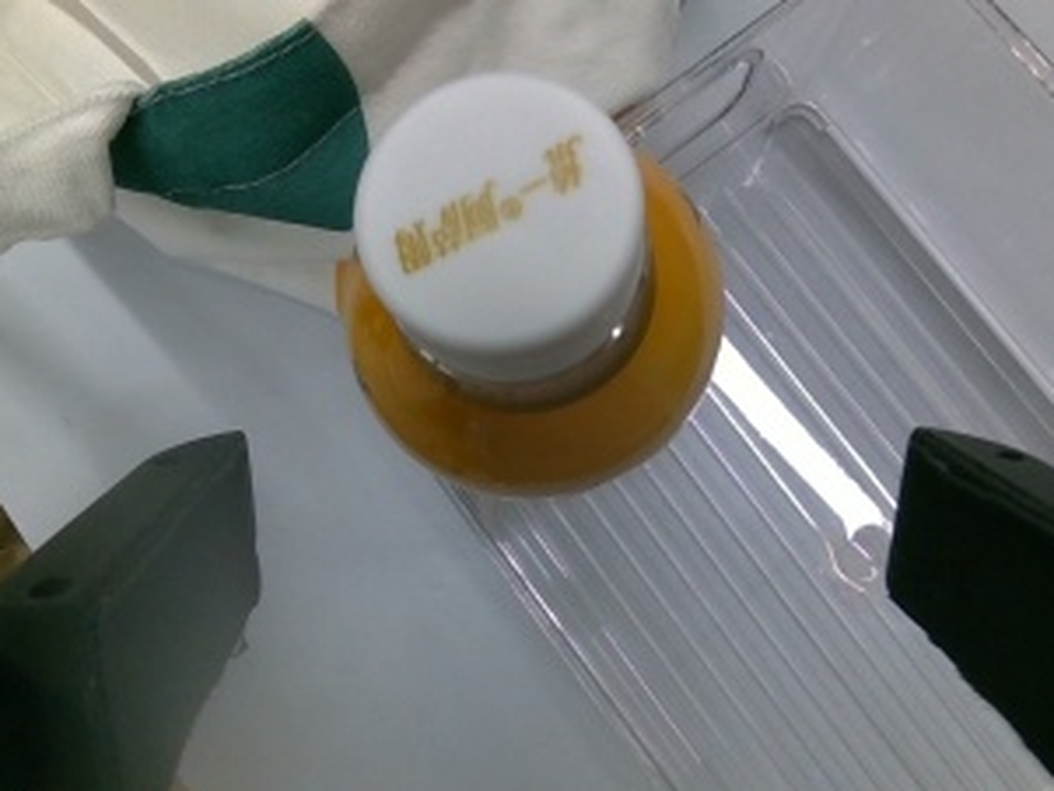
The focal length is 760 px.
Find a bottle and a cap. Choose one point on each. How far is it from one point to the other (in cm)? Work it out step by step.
Bottle: pixel (527, 288), depth ≈ 7.5 cm
Cap: pixel (502, 183), depth ≈ 7.6 cm
Gap in the image plane ≈ 1.1 cm
Depth gap = 7.6 - 7.5 = 0.1 cm
Total distance = √(gap in the image plane² + depth gap²) = √(1.1² + 0.1²) = 1.1 cm
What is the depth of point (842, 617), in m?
0.231
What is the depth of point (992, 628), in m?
0.081
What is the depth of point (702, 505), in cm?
23.8
